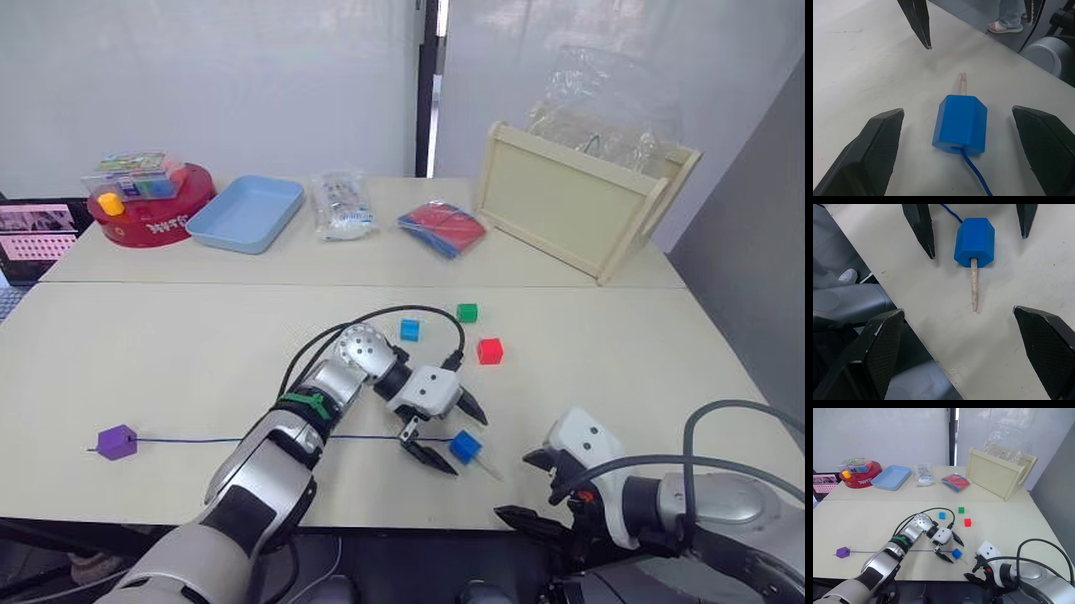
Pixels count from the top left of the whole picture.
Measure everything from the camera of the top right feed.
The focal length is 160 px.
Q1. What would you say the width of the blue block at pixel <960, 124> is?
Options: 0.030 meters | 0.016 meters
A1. 0.030 meters

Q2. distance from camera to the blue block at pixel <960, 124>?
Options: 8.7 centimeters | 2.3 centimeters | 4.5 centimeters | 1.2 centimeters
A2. 8.7 centimeters

